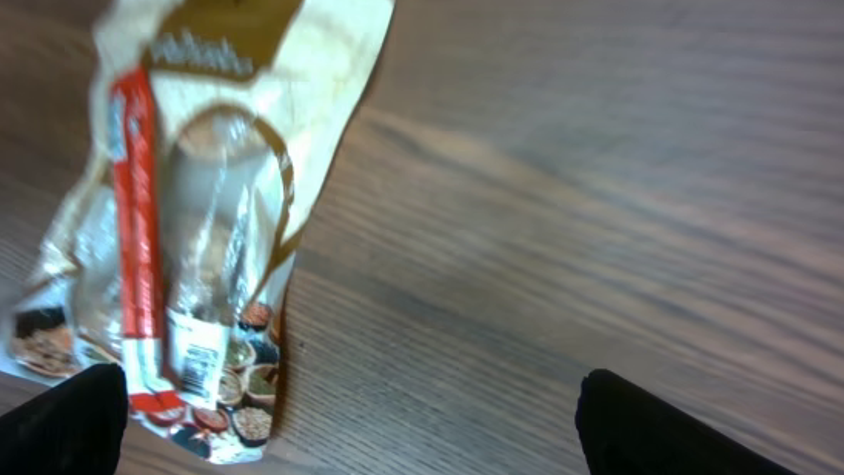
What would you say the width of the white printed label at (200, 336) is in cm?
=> 2.4 centimetres
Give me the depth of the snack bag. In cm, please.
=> 22.3 centimetres
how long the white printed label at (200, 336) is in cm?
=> 3.5 centimetres
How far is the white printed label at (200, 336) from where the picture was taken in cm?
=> 21.9 centimetres
